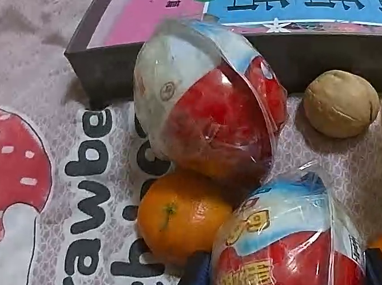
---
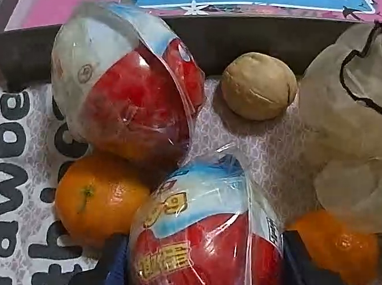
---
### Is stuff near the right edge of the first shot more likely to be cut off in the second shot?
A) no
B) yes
A) no

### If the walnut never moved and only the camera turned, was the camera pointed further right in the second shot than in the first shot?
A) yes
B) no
A) yes

